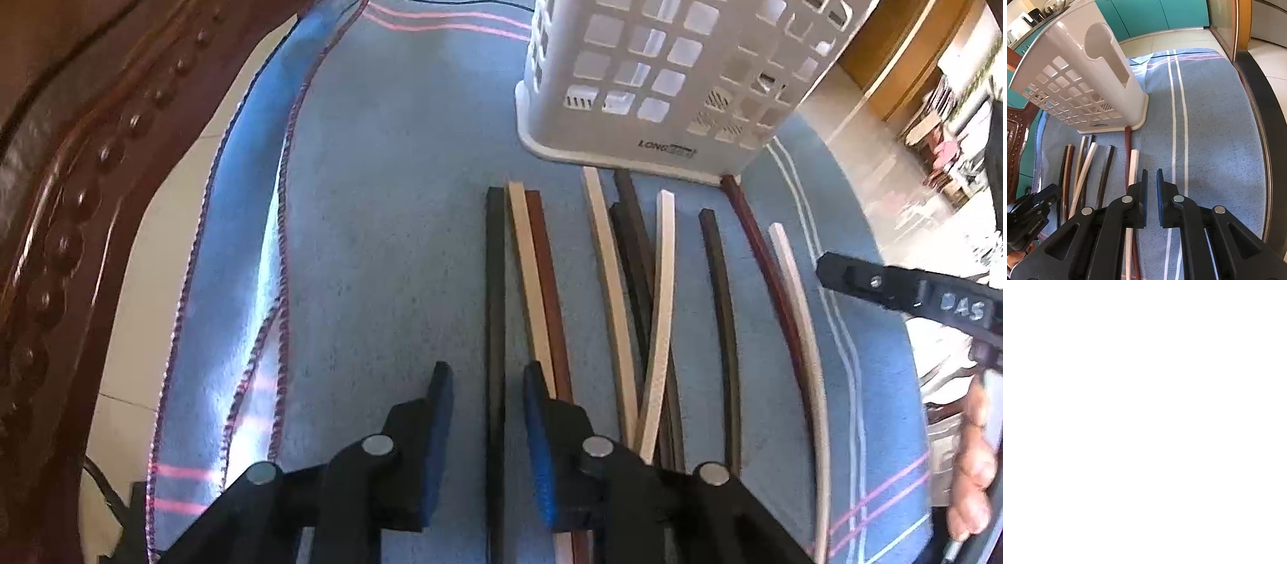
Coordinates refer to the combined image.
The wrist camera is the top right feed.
**How much distance separates the camera from the white chopstick located at x=1134, y=166?
Options: 144.2 centimeters | 15.5 centimeters | 68.6 centimeters | 32.7 centimeters**
15.5 centimeters

**So is the worktop located at x=1223, y=129 further from the camera than 9.5 centimeters, would you say?
Options: No | Yes**
Yes

**How far is the dark red chopstick located at x=1128, y=151 from me, looking through this camera?
Options: 8.4 centimeters | 4.2 centimeters | 16.8 centimeters**
16.8 centimeters

**Compare the point at x=1190, y=158 with the point at x=1206, y=225: which one is closer to the camera?
Options: the point at x=1190, y=158 | the point at x=1206, y=225**
the point at x=1206, y=225

**The point at x=1165, y=91 vs the point at x=1225, y=142: is the first one farther from the camera?
Options: No | Yes**
Yes

**Is the point at x=1258, y=174 at less than 20 centimeters from the camera?
Options: No | Yes**
Yes

**the depth at the point at x=1213, y=69?
Options: 16.0 centimeters | 8.7 centimeters**
16.0 centimeters

